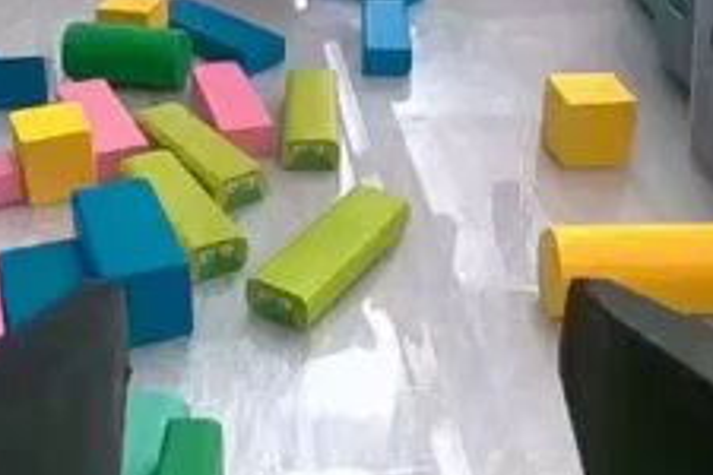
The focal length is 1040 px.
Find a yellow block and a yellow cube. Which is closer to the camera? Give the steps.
Yellow block: at (682, 264), depth ≈ 33.6 cm
Yellow cube: at (49, 128), depth ≈ 42.4 cm
Depths: 33.6 < 42.4
Closer: yellow block
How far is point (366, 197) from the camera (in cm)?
39.5
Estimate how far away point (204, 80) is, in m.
0.495
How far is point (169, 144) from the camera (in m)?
0.444
